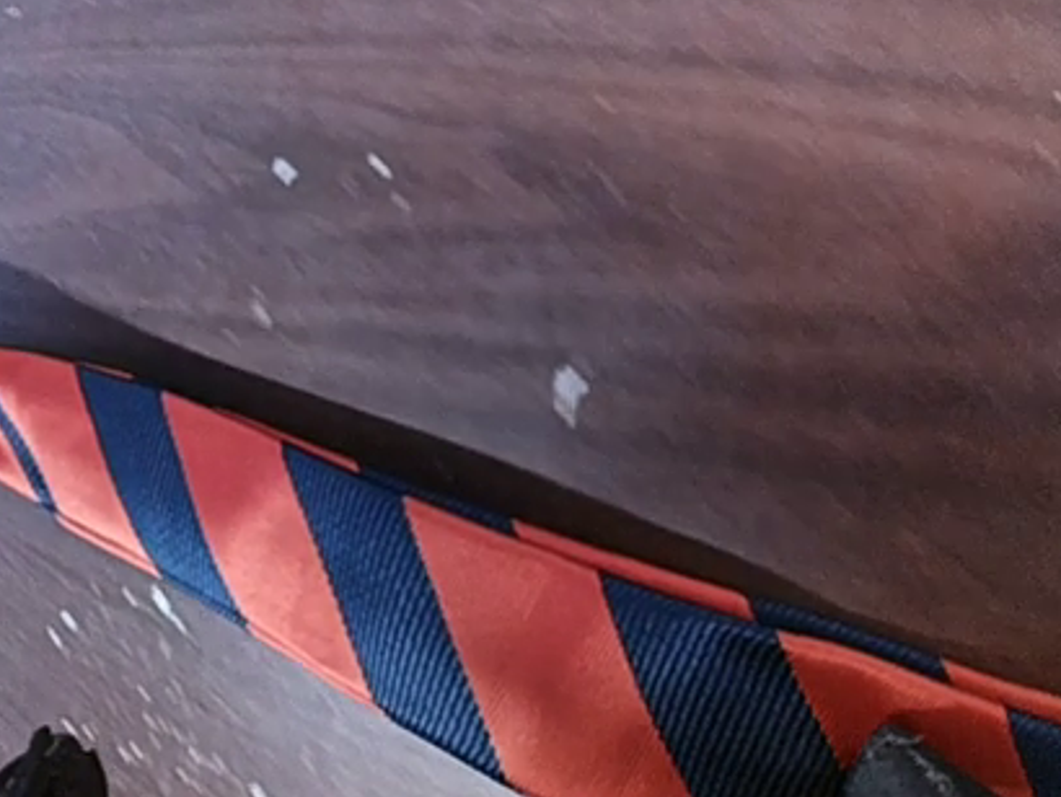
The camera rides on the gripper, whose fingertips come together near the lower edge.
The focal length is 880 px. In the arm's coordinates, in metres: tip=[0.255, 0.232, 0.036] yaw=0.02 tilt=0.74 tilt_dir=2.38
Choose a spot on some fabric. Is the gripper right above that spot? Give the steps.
Fabric: at (687, 718)
Going straight down, the gripper lands at: (557, 739)
Error right in the picture ≈ 0.017 m
Error up in the picture ≈ 0.005 m
Picture right, in the arm's axes = (cos(yaw), sin(yaw)) = (cos(0.02), sin(0.02)) = (1.000, 0.020)
Picture up, in the arm's axes = (-sin(yaw), cos(yaw)) = (-0.020, 1.000)
Move = error right × picture right + error up × picture up = 0.017 × (1.000, 0.020) + 0.005 × (-0.020, 1.000) = (0.017, 0.005) m
New position = tip + move = (0.255, 0.232) + (0.017, 0.005) = (0.272, 0.237) m
Length of the move = √(0.017² + 0.005²) = 0.018 m
Lined up (within 0.02 m)? 0.018 < 0.02, so yes
